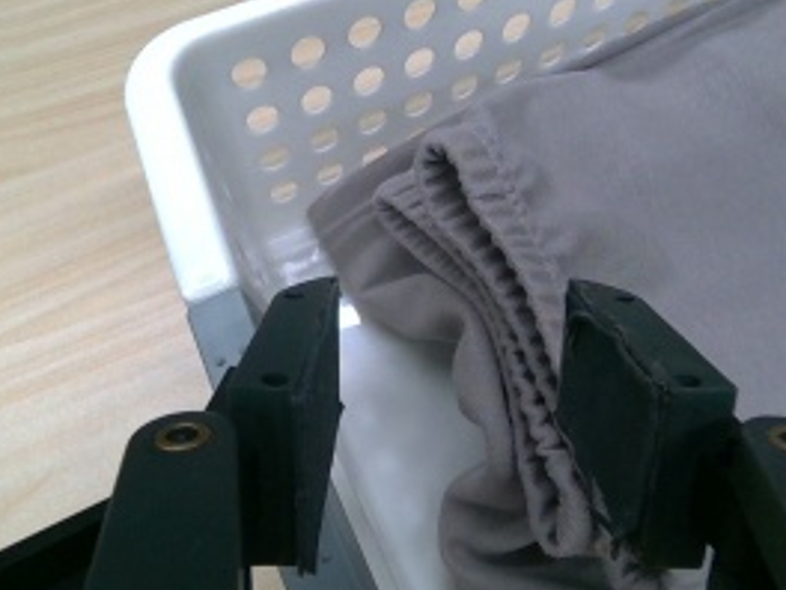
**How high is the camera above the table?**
7.4 in

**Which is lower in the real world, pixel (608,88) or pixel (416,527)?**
pixel (416,527)

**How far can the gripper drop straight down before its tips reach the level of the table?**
3.2 in

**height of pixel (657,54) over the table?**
1.3 in

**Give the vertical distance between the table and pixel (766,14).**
1.4 in

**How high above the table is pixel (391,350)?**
0.0 in

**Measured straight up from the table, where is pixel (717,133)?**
1.1 in

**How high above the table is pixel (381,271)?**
0.8 in

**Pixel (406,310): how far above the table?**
0.7 in

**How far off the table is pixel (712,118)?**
1.2 in

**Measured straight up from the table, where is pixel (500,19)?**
2.3 in

